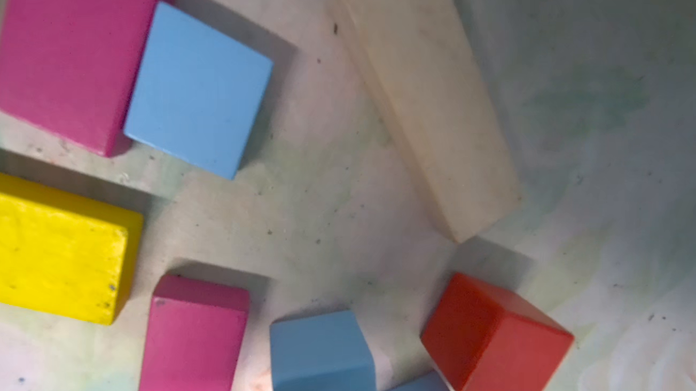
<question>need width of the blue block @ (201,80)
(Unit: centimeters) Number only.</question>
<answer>2.9</answer>
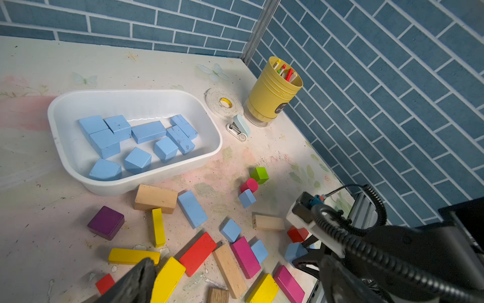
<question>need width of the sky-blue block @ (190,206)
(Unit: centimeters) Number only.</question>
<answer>3.0</answer>
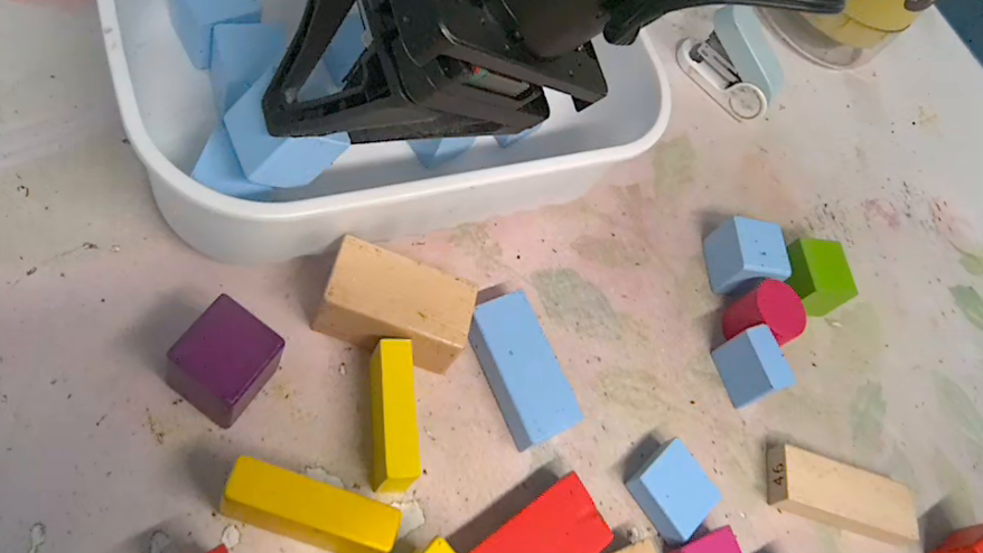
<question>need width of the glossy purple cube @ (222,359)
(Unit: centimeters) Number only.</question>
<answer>3.2</answer>
